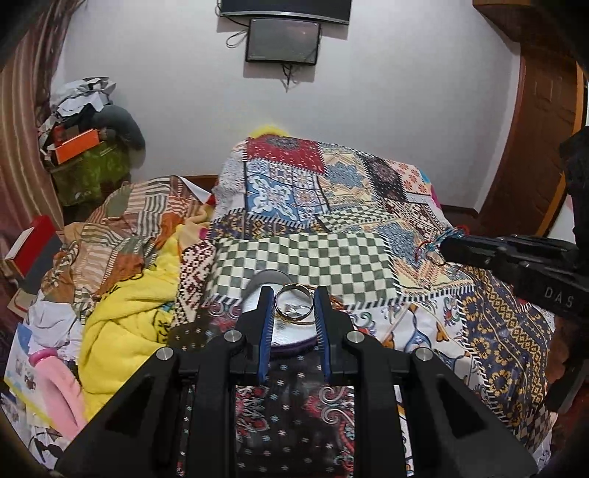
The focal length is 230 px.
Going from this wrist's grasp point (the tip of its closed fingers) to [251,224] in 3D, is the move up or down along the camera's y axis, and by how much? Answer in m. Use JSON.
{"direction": "up", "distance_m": 0.060}

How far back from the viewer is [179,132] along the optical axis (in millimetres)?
1182

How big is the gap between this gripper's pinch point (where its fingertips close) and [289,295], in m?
0.123

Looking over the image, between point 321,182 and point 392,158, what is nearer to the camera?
point 321,182

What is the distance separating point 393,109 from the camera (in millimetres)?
1226

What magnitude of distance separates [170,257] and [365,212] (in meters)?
0.457

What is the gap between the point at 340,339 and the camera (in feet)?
0.252

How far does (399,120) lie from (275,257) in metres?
1.474

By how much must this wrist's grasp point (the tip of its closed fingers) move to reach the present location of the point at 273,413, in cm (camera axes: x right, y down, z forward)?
(-2.0, 13.0, 3.3)

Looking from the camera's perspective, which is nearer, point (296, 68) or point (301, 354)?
point (301, 354)

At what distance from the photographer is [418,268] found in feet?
1.049

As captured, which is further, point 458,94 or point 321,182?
point 458,94

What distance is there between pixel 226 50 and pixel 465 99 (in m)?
1.724

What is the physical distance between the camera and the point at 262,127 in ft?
4.134

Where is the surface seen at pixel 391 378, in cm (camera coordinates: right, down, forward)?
(2.9, 4.3, 5.4)

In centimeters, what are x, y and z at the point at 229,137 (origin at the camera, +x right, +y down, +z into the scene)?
(-40.7, -61.7, 127.3)

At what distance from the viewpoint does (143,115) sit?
3.436 ft

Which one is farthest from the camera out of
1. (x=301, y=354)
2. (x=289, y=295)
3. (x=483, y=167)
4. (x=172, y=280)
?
(x=483, y=167)

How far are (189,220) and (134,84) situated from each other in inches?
49.02

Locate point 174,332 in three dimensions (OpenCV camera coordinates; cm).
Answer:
(-15.8, 12.6, 24.7)

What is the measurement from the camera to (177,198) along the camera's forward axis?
2.537 ft

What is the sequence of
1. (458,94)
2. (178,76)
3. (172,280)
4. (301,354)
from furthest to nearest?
1. (458,94)
2. (178,76)
3. (172,280)
4. (301,354)

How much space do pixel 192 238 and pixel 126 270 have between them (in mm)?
229

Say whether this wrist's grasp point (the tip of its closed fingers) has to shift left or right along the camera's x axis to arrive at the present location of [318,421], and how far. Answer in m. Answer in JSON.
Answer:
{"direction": "right", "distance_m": 0.021}

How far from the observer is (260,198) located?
0.486 metres

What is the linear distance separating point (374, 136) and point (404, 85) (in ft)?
1.442

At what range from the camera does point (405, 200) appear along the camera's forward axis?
0.666 metres
